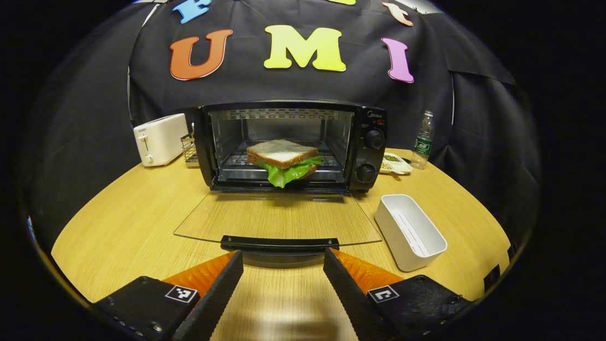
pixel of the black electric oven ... (288, 108)
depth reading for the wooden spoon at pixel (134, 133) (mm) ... no wooden spoon visible
